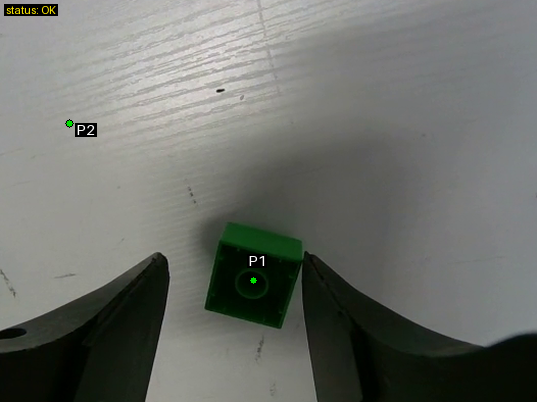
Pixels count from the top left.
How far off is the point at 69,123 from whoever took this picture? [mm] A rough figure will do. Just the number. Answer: 162
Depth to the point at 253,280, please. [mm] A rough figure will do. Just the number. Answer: 156
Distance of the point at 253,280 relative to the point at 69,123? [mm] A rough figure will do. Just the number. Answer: 99
